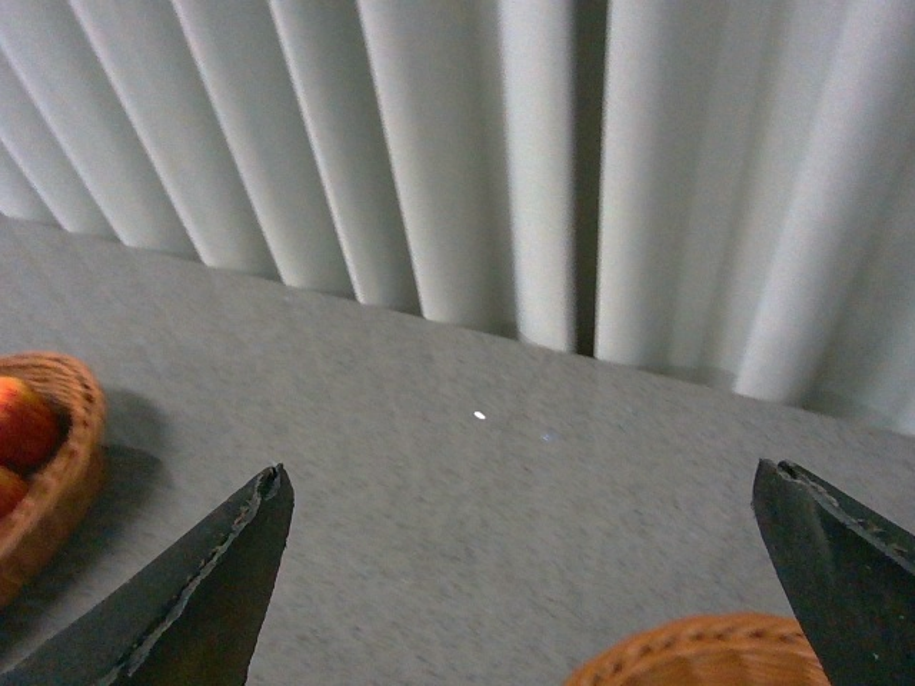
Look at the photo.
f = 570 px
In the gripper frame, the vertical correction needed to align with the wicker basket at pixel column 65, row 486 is 196 mm down.
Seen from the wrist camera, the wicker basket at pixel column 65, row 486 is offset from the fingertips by 269 mm left.
